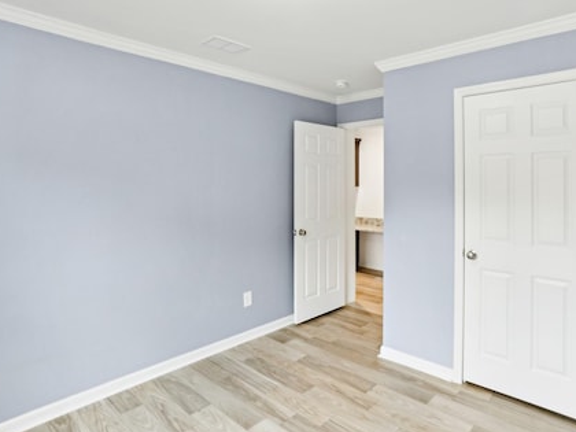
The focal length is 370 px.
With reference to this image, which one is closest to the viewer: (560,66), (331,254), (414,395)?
(560,66)

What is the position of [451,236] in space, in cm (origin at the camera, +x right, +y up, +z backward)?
(118, -15, -256)

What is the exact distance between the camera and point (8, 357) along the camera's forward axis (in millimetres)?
2334

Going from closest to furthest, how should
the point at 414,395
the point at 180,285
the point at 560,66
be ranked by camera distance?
the point at 560,66
the point at 414,395
the point at 180,285

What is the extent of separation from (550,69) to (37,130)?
3078 millimetres

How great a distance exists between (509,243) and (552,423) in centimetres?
107

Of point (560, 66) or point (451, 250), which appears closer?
point (560, 66)

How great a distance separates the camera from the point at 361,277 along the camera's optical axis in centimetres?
564

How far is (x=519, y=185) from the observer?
7.28 feet

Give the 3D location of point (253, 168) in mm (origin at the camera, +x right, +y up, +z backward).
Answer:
(-295, 440, -3443)

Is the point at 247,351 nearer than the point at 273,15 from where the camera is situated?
No

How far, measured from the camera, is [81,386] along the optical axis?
2597mm

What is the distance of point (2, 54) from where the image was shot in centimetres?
224

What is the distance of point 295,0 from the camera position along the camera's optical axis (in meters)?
1.99

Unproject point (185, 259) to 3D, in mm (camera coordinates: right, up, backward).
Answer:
(-776, -338, -3059)

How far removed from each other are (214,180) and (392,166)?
4.80ft

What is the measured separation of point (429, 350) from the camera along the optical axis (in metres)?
2.73

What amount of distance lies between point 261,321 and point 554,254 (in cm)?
247

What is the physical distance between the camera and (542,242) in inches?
84.5

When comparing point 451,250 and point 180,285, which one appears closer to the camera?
point 451,250

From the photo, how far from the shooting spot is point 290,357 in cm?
311

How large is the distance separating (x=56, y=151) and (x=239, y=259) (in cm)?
157

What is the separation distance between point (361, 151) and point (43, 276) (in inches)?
193
